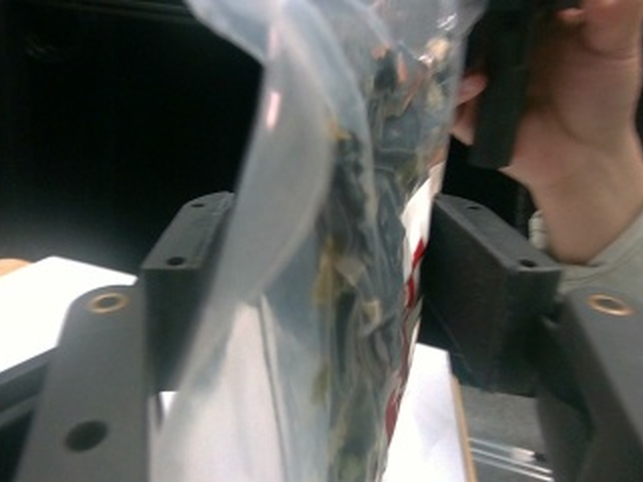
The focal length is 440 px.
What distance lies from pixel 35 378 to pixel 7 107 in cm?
145.1

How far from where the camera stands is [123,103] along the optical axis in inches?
48.52

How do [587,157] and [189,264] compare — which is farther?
[587,157]

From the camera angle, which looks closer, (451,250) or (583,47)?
(451,250)

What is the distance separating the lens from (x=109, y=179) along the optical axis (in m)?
1.300

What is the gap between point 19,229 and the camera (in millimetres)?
1316

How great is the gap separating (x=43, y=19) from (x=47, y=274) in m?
1.081

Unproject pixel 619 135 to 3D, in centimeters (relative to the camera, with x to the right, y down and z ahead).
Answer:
(17.9, -6.3, 26.8)

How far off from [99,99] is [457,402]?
128.0 centimetres

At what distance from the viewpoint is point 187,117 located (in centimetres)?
118.6

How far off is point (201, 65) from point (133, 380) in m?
1.217

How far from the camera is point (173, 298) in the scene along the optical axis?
0.076 metres

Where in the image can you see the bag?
(348, 250)

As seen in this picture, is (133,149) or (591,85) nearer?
(591,85)

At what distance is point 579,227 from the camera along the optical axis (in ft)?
0.996

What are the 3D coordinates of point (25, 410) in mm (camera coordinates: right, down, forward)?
(-43, 24, 60)

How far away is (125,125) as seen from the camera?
49.11 inches

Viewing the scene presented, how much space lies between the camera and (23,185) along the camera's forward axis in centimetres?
129.6
